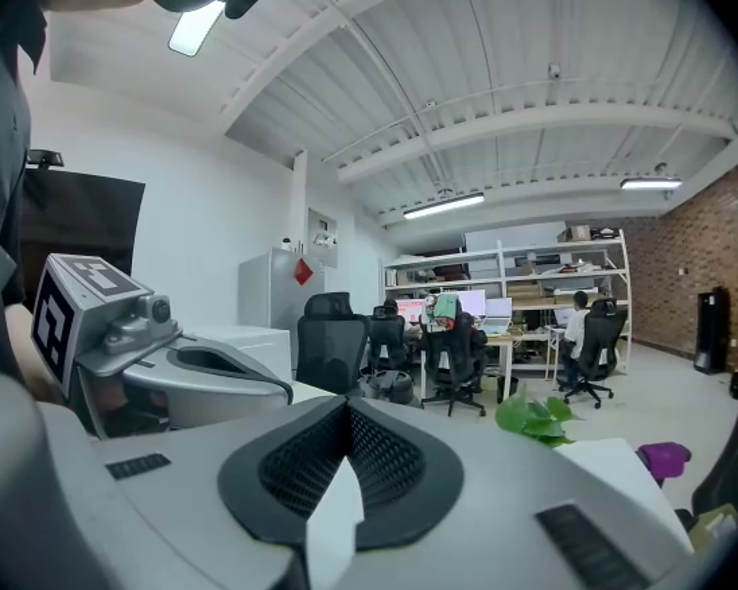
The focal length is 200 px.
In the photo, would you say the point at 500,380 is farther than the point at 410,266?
No

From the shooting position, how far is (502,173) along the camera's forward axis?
2.38m

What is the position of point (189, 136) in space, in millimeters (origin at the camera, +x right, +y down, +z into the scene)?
(-1452, -1330, 1038)

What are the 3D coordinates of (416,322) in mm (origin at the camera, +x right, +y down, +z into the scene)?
(711, 408, 2981)

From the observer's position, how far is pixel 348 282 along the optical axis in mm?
2522

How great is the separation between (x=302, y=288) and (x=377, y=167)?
5.659 ft

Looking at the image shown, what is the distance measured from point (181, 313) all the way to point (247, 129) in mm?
1902

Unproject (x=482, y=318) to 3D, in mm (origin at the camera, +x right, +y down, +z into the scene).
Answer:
(1453, 298, 2437)

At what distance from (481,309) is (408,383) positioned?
2441 mm

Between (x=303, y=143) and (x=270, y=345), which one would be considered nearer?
(x=270, y=345)

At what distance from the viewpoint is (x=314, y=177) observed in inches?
81.05

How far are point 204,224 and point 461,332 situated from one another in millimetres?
2310

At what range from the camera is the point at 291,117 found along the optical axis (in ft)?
4.97

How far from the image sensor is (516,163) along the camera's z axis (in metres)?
2.14

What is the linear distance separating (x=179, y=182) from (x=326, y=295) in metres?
1.46

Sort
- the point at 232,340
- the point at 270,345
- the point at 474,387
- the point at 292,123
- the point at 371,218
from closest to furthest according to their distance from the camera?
1. the point at 232,340
2. the point at 270,345
3. the point at 292,123
4. the point at 474,387
5. the point at 371,218

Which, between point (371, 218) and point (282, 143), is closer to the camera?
point (282, 143)

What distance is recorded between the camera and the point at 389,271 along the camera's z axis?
360.3 centimetres

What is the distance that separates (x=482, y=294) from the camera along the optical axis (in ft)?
8.07

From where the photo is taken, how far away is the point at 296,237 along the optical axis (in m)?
1.92

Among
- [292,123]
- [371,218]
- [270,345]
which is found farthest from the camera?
[371,218]

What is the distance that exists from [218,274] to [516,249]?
11.759ft

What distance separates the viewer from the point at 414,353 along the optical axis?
2.86 meters
